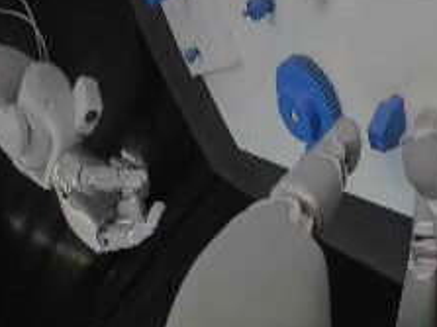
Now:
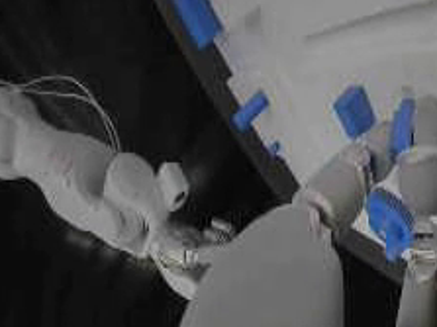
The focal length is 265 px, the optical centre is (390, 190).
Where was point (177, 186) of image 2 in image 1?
[89, 104]
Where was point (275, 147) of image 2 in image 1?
[192, 54]
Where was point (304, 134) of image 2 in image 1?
[221, 18]
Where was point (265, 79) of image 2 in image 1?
out of view
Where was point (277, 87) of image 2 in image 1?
out of view
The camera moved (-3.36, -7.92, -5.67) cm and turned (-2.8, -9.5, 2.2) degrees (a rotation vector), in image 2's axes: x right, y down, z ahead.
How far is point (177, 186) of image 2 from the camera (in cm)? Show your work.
In image 1: (89, 104)
Lens distortion: too large to triangulate
Estimated depth ≈ 29.8 cm
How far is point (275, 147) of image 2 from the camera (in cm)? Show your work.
In image 1: (192, 54)
Lens distortion: too large to triangulate
Estimated depth ≈ 30.7 cm
